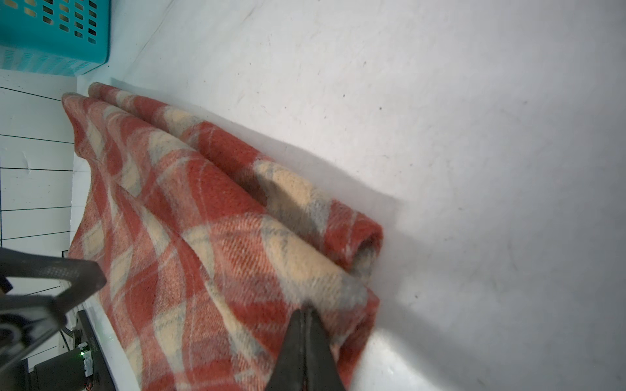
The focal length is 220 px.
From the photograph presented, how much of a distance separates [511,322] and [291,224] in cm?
8.8

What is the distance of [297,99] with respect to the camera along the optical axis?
0.399ft

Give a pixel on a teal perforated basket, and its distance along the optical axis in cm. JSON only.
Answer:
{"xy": [51, 34], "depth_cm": 26.8}

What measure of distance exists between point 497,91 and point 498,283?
0.061 metres

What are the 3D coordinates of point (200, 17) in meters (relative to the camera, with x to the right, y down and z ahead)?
(-0.084, -0.133, 0.176)

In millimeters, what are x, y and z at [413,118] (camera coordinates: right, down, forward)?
(44, -29, 89)

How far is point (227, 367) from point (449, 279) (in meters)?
0.122

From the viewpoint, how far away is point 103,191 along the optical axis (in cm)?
30.3

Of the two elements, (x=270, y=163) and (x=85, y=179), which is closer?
(x=270, y=163)

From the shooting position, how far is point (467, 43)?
7.9 centimetres

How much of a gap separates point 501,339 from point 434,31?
10.8cm

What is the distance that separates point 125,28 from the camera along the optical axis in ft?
0.912

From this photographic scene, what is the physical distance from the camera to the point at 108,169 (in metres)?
0.252

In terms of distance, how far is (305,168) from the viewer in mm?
119

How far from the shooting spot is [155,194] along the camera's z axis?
0.168 metres

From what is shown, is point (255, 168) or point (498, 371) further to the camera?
point (255, 168)

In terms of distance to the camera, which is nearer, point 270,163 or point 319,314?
point 319,314

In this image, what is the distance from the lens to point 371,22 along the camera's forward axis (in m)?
0.098
